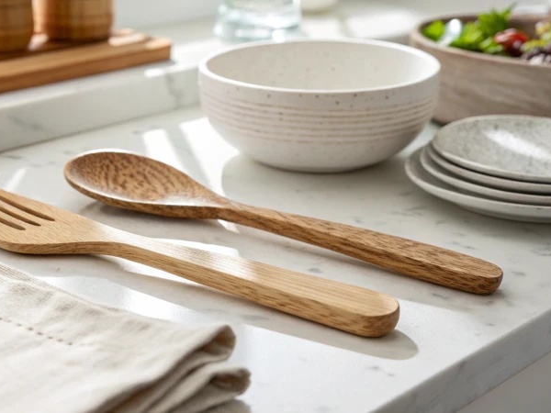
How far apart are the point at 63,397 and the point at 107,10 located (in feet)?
2.81

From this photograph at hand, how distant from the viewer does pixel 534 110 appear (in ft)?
3.34

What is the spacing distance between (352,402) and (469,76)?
2.14ft

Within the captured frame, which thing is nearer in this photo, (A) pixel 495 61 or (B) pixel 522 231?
(B) pixel 522 231

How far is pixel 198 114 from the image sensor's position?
44.8 inches

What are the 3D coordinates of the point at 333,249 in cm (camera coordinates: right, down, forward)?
(5, 4, 69)

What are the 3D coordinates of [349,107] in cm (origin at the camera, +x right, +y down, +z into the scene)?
(7, -10, 81)

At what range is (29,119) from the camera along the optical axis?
0.98 meters

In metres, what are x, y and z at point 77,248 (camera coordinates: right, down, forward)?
(-0.16, 0.03, 0.67)

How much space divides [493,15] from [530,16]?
124 millimetres

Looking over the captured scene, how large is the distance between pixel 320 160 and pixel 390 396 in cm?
39

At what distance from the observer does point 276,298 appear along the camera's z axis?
59 cm

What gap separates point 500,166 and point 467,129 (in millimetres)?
84

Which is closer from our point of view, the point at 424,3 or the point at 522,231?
the point at 522,231

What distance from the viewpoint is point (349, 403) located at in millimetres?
494

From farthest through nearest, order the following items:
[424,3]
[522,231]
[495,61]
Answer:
[424,3], [495,61], [522,231]

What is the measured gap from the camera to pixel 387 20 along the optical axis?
5.16ft

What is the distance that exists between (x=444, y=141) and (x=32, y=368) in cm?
56

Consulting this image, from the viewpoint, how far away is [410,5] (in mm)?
1721

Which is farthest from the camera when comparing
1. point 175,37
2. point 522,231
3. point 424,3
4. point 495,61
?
point 424,3

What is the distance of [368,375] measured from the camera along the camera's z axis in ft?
1.72

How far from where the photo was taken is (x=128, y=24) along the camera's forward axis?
1425 millimetres

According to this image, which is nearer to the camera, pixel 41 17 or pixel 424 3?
pixel 41 17
